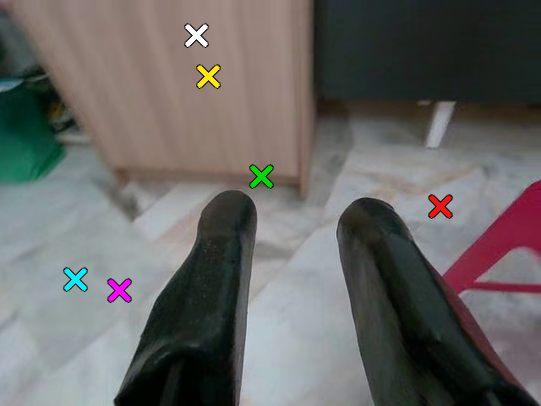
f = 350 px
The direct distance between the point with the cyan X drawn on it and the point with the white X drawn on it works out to 637mm.
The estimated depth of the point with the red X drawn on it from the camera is 898mm.
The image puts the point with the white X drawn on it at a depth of 653mm.
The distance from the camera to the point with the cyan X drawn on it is 835mm.
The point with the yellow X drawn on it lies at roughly 717mm from the camera.
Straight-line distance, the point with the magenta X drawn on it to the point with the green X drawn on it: 447mm.
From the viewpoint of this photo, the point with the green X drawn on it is 919mm away.
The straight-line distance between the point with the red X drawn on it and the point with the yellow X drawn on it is 665mm.
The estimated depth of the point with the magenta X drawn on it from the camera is 807mm.
